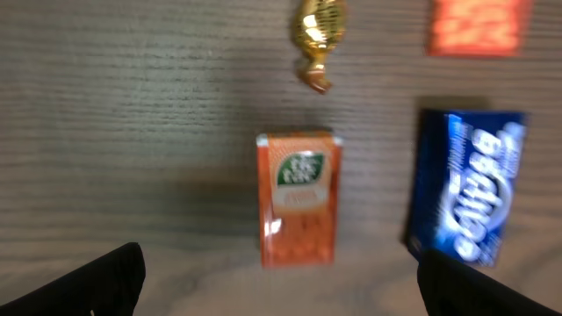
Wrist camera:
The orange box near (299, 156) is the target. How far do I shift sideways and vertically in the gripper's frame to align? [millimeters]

The in-plane displacement from the gripper axis to the orange box near (299, 156) amounts to 8 millimeters right and 21 millimeters up.

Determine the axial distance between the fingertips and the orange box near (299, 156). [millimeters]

The orange box near (299, 156) lies ahead of the gripper tips, along the gripper axis, by 41 millimeters.

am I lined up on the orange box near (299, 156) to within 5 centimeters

Yep

